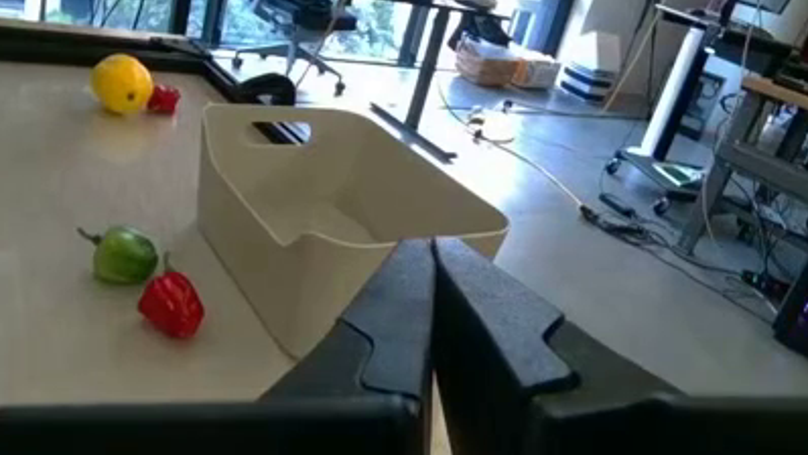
> quick one: does the white basket @ (x=313, y=204) move right or left to get to the red pepper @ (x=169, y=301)?
Left.
> Advancing 50 cm: do the gripper fingertips stop short of the white basket @ (x=313, y=204)?
No.
> If the red pepper is the reference, is the white basket @ (x=313, y=204) farther from the camera or closer?
Farther.
